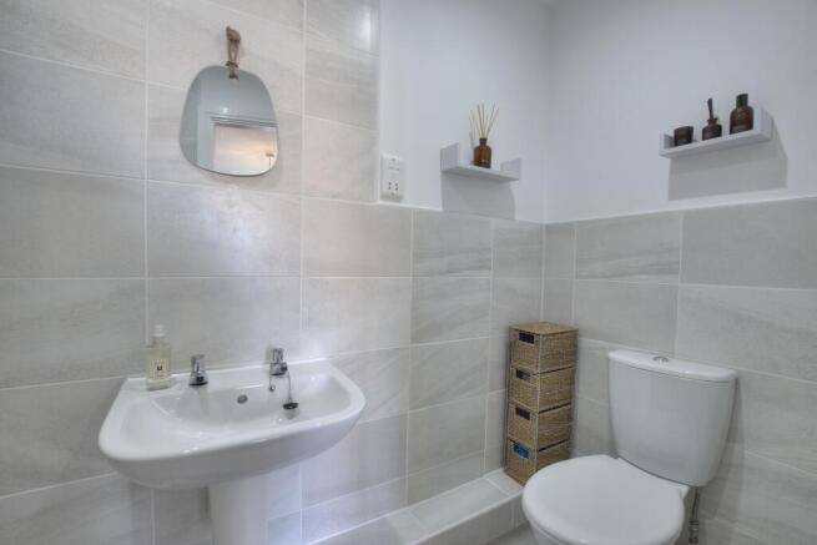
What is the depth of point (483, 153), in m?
1.33
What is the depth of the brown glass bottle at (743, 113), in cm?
99.9
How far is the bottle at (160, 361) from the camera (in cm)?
86.1
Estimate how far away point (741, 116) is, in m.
0.97
